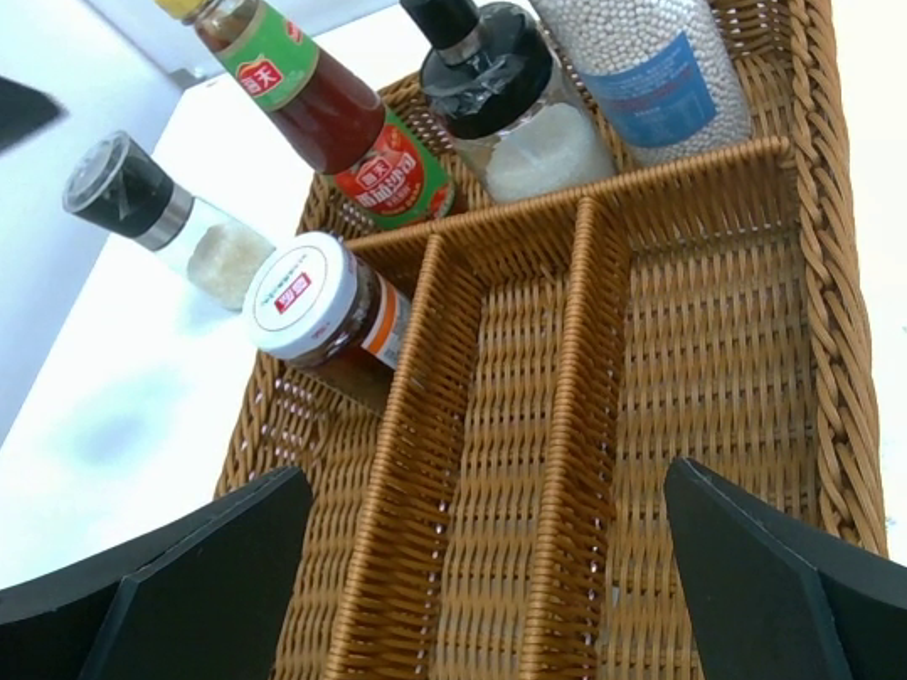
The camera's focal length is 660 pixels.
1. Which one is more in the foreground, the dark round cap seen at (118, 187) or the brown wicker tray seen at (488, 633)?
brown wicker tray
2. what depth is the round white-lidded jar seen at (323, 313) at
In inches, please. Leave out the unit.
11.2
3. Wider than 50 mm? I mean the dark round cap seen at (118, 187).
yes
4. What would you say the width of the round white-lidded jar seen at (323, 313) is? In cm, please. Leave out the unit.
7.6
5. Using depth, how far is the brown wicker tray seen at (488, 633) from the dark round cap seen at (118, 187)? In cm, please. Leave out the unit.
34.8
